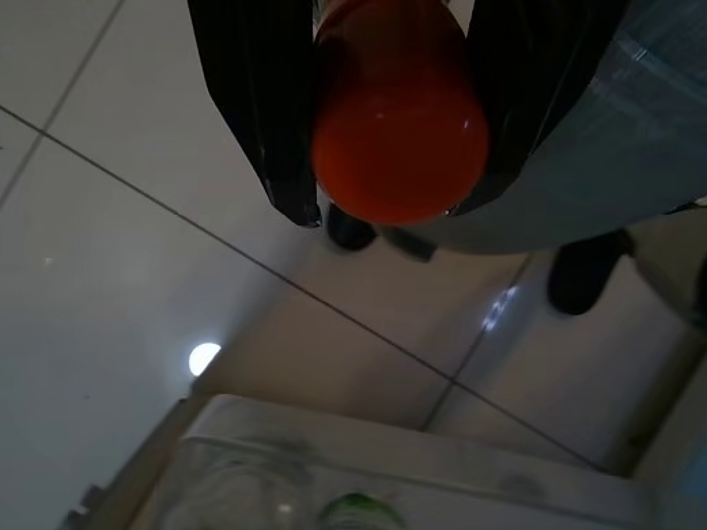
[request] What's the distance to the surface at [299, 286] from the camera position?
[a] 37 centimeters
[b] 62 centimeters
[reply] b
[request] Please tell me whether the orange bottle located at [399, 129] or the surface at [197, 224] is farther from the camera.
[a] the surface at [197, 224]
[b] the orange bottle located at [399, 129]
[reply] a
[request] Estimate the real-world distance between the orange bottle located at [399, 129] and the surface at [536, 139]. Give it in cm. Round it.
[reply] 2 centimeters.
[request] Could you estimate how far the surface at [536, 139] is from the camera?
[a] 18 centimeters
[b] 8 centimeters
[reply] b
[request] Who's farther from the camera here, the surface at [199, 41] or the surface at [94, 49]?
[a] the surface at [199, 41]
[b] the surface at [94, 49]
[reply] b
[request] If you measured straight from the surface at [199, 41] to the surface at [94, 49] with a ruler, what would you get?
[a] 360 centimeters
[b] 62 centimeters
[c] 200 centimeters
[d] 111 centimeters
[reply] b
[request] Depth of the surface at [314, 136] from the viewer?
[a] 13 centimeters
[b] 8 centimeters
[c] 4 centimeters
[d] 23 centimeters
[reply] b
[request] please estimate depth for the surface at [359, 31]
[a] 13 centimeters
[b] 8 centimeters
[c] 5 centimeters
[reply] b
